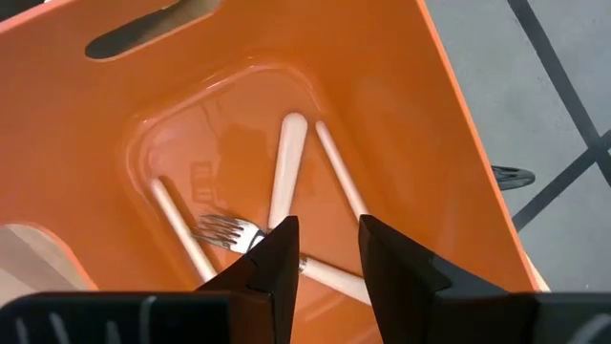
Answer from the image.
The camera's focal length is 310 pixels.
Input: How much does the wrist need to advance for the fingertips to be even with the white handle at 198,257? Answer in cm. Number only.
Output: 9
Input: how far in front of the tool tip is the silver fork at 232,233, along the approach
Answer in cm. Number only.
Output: 10
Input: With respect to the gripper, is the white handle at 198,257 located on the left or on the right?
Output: left
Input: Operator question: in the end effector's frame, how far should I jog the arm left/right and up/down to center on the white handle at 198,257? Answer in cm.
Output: left: 9 and down: 8
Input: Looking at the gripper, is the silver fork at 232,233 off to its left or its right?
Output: left
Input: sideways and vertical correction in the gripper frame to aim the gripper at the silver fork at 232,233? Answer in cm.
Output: left: 6 and down: 7
